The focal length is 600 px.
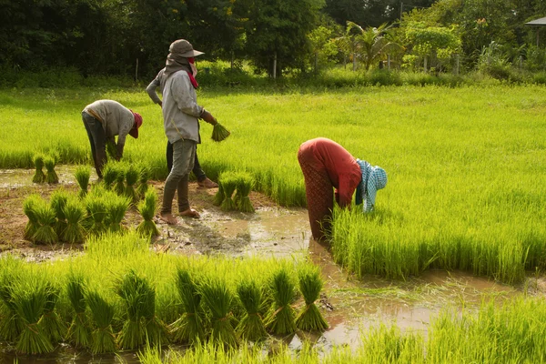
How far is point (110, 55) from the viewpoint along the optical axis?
67.8 ft

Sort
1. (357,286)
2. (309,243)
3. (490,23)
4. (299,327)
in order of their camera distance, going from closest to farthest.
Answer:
(299,327)
(357,286)
(309,243)
(490,23)

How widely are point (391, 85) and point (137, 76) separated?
8.70 meters

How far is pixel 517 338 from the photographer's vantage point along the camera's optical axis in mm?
3068

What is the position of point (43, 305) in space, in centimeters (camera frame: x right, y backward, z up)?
(-128, -335, -69)

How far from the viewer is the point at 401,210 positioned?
5.29 meters

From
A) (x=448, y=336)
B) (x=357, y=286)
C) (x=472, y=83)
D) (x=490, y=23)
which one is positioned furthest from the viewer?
(x=490, y=23)

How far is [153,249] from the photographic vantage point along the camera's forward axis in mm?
4891

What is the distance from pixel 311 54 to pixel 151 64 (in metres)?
5.99

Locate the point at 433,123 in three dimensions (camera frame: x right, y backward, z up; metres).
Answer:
(2.92, -10.91, 1.07)

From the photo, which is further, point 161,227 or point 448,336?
point 161,227

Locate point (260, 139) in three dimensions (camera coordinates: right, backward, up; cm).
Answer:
(-19, -907, 64)

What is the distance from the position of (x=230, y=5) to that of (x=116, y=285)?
696 inches

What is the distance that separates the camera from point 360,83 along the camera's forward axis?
19.2 meters

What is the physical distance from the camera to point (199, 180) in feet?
23.1

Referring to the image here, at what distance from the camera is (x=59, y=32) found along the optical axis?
1948cm

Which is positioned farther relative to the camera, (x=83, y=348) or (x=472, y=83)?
(x=472, y=83)

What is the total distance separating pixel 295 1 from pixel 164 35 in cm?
482

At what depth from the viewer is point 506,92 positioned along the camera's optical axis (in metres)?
15.9

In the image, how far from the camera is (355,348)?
3350mm

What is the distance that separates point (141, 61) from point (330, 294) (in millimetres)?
18373

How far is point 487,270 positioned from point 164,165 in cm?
428

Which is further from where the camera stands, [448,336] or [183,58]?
[183,58]
